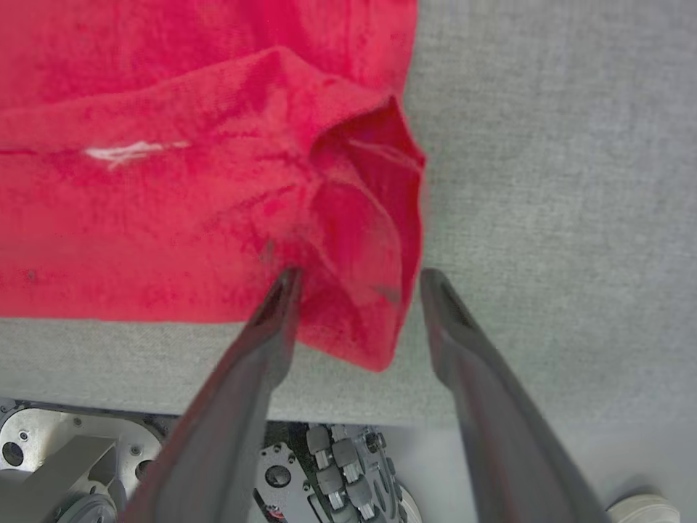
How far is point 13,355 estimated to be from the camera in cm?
12.8

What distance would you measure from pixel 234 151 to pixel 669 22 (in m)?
0.132

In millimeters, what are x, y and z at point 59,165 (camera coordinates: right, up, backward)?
(-83, 28, -100)

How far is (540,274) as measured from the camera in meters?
0.114

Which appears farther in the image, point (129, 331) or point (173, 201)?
point (129, 331)

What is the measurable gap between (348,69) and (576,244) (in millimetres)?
88

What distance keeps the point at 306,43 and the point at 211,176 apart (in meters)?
0.043

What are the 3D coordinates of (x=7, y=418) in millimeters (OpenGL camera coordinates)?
(-331, -152, -335)

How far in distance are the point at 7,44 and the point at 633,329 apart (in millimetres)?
210

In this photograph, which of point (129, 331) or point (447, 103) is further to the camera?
point (129, 331)

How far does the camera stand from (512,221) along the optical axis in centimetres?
10.9

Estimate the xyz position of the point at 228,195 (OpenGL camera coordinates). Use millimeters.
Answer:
(-34, 19, -101)

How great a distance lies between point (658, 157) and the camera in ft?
0.346

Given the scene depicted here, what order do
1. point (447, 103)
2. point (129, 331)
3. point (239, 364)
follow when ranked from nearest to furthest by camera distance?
point (239, 364) → point (447, 103) → point (129, 331)

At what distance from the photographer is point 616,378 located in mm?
126

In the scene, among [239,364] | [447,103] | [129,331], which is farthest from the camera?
[129,331]

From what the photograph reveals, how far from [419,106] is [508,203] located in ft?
0.131

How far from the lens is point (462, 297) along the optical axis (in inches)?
4.56

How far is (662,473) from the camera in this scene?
1.628 ft

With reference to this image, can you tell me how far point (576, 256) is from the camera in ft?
0.368

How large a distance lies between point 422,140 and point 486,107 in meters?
0.021

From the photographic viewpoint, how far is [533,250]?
0.366 ft

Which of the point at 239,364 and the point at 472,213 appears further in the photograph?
the point at 472,213
